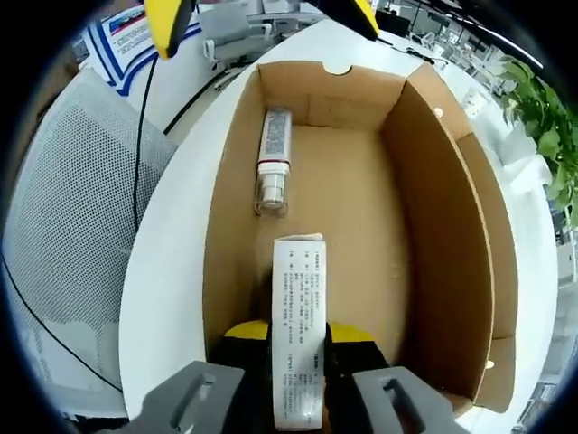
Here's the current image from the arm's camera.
> Judging by depth only, is the point at (223, 224) nearer to the viewer than the point at (163, 111)?
Yes
> Distance from camera: which is greater, the point at (252, 303) or the point at (326, 141)?
The point at (326, 141)
> Which of the point at (289, 226) or the point at (220, 86) is the shorter distance from the camera?
The point at (289, 226)
> What's the depth of the point at (172, 247) in this frame? A rough figure will do. Say it as you would aloud.
Sixteen centimetres
